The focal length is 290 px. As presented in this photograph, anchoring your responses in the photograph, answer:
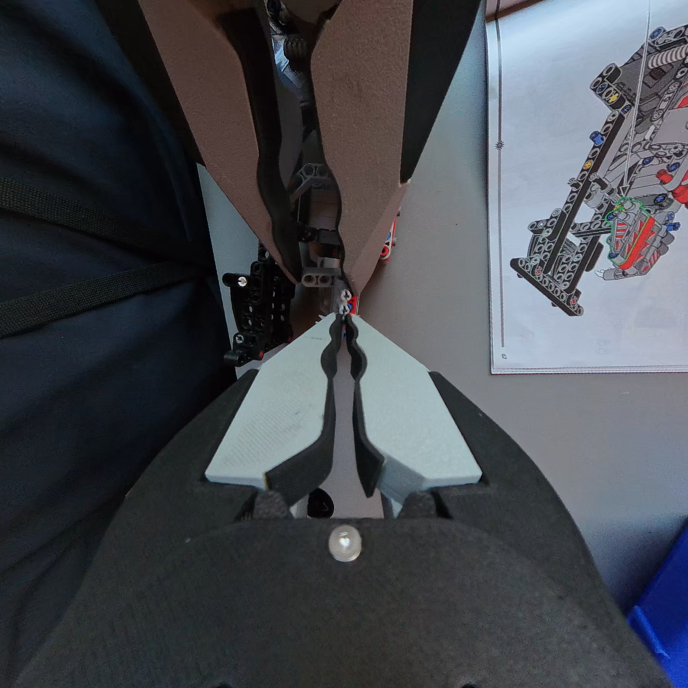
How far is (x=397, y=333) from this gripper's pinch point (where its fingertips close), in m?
0.064

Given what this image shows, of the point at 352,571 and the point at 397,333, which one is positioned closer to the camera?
the point at 352,571

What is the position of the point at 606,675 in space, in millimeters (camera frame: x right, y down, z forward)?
(34, 43, 37)

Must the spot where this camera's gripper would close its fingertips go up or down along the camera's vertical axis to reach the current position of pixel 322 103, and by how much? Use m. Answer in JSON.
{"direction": "up", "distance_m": 0.051}

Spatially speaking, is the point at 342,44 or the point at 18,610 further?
the point at 18,610

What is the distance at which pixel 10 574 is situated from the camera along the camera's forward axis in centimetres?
17.2

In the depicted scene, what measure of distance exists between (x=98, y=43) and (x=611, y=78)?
0.923 ft

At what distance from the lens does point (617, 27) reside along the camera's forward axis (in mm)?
130

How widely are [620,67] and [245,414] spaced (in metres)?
0.220

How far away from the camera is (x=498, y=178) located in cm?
16.3

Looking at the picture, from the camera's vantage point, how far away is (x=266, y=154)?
0.098 metres

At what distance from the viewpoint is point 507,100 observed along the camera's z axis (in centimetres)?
15.0

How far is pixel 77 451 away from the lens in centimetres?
18.6

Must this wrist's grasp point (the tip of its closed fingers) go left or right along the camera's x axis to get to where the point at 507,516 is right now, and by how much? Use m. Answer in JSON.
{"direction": "right", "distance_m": 0.033}

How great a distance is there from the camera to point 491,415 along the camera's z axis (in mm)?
195

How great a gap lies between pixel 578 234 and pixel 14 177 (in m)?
0.301

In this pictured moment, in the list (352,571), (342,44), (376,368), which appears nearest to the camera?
(352,571)

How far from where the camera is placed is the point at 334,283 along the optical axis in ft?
0.494

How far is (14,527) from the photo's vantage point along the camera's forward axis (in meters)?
0.167

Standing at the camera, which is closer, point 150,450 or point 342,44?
point 342,44

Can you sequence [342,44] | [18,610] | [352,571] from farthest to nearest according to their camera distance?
[18,610]
[342,44]
[352,571]

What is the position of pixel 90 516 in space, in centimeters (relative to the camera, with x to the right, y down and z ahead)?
(-18.2, 12.4, 20.7)

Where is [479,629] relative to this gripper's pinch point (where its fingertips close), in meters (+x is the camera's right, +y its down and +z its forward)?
(0.019, 0.054, -0.112)

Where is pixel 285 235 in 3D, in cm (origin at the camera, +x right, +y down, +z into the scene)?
(-2.5, -4.7, 12.5)

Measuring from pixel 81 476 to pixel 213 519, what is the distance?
20.8cm

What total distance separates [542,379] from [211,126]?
0.208 meters
